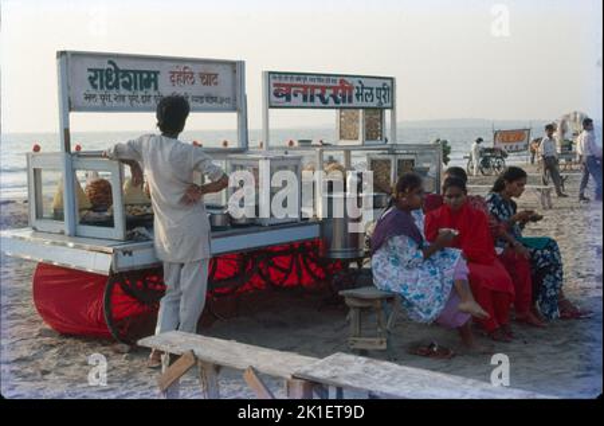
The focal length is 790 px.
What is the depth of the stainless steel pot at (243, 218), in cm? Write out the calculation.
Edge pixels: (229, 217), (256, 216)
True size ≈ 22.5 cm
Apparent size = sqrt((256 - 229)^2 + (217 - 216)^2) = 27 px
Distance = focal length * true size / apparent size = 790 * 22.5 / 27 = 658.3 cm
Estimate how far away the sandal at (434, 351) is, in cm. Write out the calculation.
Edge pixels: (408, 347), (454, 352)
True size ≈ 32.8 cm
Apparent size = sqrt((454 - 408)^2 + (352 - 347)^2) = 46 px
Distance = focal length * true size / apparent size = 790 * 32.8 / 46 = 563.3 cm
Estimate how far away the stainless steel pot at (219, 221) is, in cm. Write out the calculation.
Edge pixels: (209, 220), (230, 220)
True size ≈ 17.0 cm
Apparent size = 230 - 209 = 21 px
Distance = focal length * true size / apparent size = 790 * 17.0 / 21 = 639.5 cm
